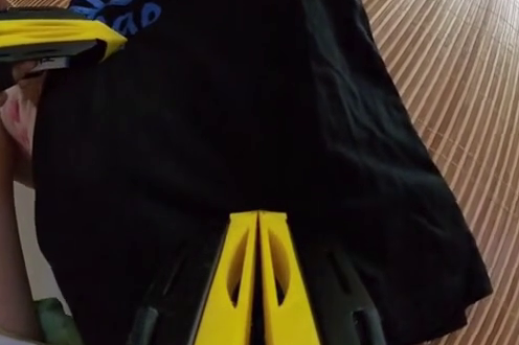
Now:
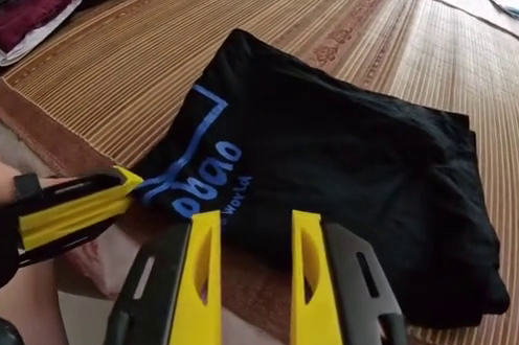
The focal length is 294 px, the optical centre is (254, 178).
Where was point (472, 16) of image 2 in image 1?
out of view
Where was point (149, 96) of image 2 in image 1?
out of view
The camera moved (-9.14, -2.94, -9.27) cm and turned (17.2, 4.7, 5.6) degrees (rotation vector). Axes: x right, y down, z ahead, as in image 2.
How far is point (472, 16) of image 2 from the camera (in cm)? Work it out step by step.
In image 1: out of view, so can't triangulate
Depth by eye ≈ 83.9 cm
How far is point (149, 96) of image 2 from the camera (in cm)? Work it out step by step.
In image 1: out of view, so can't triangulate
Depth by eye ≈ 51.4 cm
